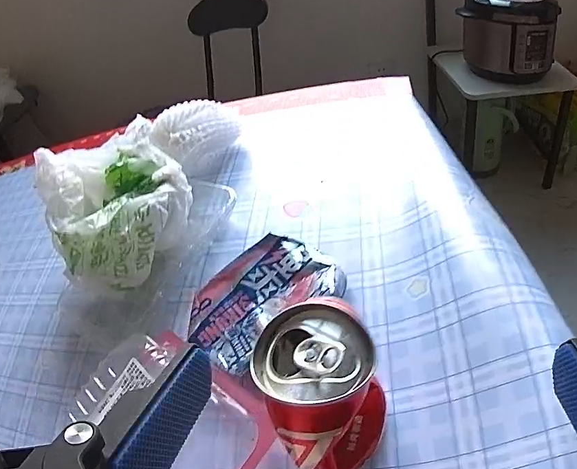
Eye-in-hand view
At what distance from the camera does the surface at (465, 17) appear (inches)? 38.7 in
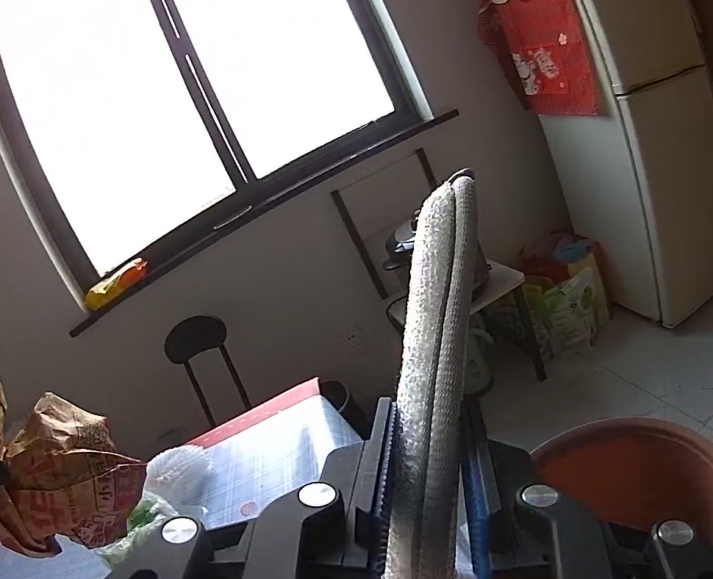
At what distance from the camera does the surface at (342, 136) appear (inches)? 64.7 in
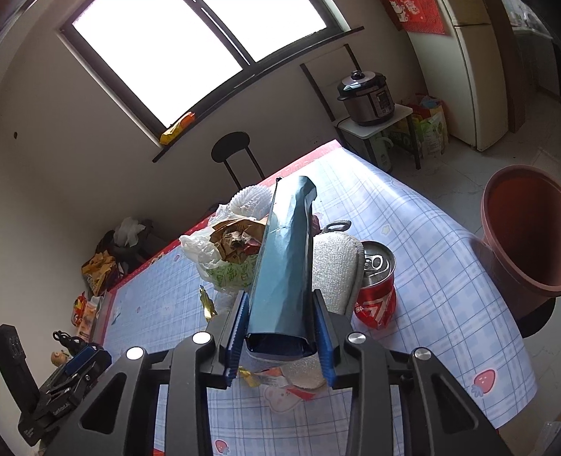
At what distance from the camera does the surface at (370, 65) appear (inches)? 44.9 in
